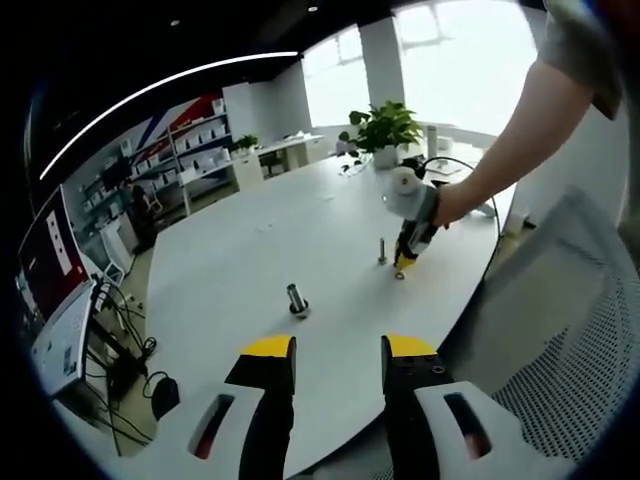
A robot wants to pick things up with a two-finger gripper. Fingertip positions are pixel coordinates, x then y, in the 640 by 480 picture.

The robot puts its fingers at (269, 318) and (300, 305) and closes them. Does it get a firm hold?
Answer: No

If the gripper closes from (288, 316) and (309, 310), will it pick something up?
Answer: No

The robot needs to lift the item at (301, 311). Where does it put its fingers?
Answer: [[284, 312], [307, 287]]

